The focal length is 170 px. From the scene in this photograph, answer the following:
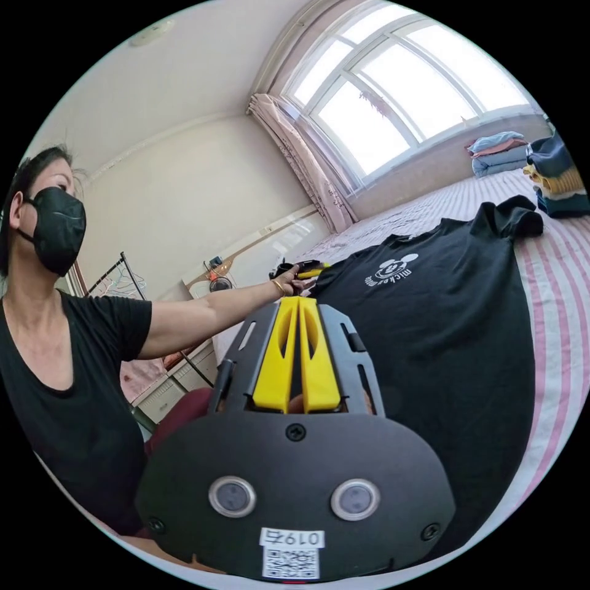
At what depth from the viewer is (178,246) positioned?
1454 millimetres

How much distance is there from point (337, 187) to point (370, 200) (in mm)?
452

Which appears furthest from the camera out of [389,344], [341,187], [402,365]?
[341,187]

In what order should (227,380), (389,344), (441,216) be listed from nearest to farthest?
(227,380), (389,344), (441,216)

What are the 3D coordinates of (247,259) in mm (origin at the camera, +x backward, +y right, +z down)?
(-1663, -506, -405)

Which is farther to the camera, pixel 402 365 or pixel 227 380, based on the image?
pixel 402 365

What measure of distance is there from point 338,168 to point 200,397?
235.5 cm

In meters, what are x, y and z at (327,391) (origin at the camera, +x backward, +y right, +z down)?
(-0.062, 0.012, 0.036)

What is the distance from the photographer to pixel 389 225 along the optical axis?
801mm

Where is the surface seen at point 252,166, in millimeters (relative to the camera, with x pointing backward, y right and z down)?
(-1740, -561, -1666)

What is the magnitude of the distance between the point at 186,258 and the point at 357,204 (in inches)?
76.30

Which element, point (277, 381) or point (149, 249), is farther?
point (149, 249)

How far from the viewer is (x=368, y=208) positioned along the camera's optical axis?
1670mm

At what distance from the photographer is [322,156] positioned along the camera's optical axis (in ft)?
5.329

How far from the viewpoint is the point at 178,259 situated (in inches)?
57.39

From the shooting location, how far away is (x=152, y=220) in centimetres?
131.7

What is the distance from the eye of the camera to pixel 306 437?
0.140ft

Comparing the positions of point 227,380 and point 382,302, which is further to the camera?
point 382,302

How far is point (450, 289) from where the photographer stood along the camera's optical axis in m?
0.185

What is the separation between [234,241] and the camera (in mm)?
1683

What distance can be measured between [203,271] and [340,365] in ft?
5.738

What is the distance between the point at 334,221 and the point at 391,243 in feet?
5.263

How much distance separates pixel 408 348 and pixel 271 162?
252.9 centimetres
